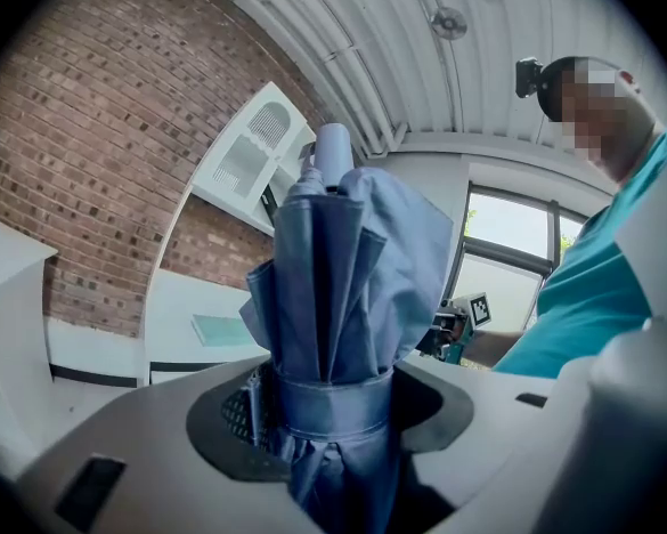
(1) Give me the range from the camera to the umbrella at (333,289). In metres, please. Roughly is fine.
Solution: 0.07 metres
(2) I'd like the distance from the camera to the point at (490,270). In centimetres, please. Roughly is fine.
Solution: 121 centimetres
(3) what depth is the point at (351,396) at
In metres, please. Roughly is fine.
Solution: 0.07 metres
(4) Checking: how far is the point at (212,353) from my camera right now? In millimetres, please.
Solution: 449 millimetres
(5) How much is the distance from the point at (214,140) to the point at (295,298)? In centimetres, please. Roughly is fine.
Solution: 110 centimetres
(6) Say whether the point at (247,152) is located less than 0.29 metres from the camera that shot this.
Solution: nope
